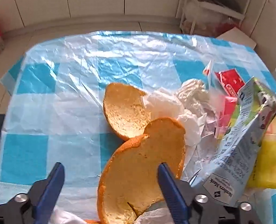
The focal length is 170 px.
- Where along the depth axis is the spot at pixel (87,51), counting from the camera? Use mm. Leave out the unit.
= 233
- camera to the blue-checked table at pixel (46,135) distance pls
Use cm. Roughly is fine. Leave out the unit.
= 16
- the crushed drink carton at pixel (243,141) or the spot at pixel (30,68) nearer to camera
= crushed drink carton at pixel (243,141)
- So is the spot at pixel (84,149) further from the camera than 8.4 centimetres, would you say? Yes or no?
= Yes.
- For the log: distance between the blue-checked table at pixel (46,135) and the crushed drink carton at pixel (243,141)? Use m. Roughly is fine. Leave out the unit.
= 0.19
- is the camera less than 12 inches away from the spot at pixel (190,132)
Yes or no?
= Yes.
